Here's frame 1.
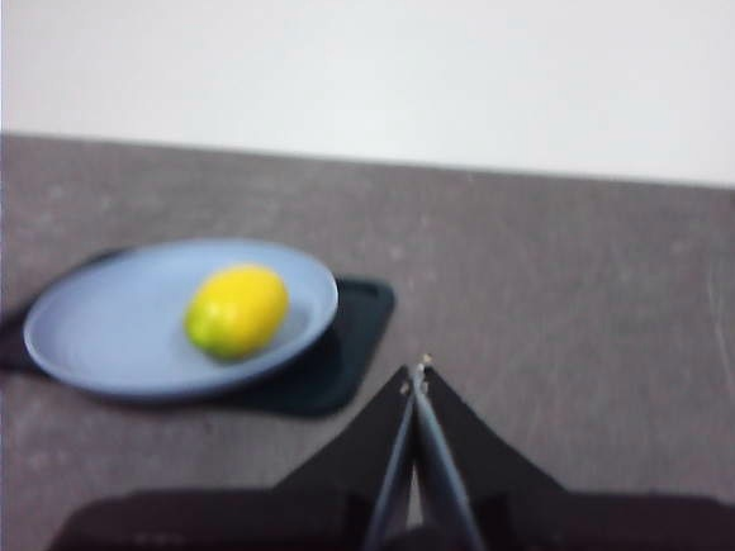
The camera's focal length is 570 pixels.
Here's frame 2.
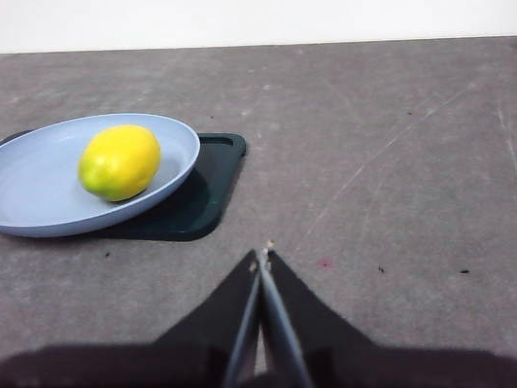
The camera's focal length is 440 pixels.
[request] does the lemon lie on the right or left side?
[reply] Left.
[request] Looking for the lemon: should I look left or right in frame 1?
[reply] Left.
